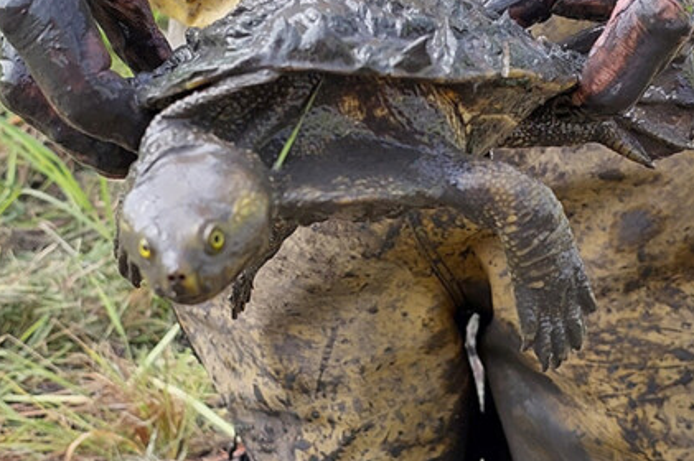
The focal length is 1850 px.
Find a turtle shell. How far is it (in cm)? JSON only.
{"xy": [361, 40], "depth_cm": 58.7}
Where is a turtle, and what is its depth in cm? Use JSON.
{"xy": [375, 134], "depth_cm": 61.5}
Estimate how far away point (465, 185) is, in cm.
62.0
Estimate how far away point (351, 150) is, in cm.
61.5
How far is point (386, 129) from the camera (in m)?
0.61
